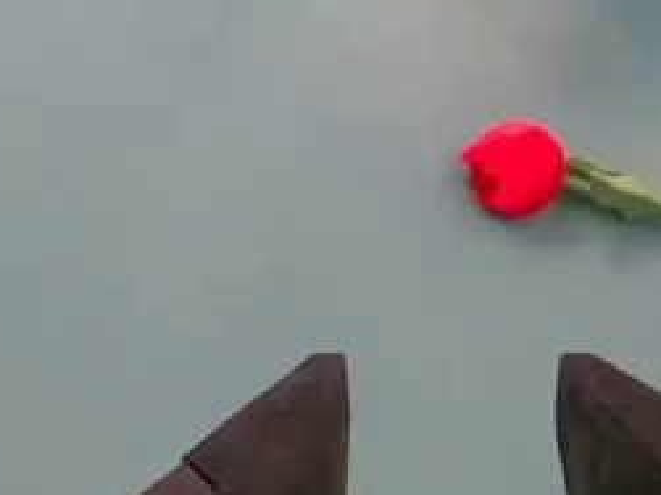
> What's the 3D distance the spot at pixel (138, 377) to the spot at pixel (225, 154)? Answer in inches.
3.8
> Please report the distance between the lens and the spot at pixel (290, 277). Answer in inches.
12.4
> Is the camera closer to the spot at pixel (620, 267) than to the spot at pixel (293, 246)? Reply YES or NO.
NO
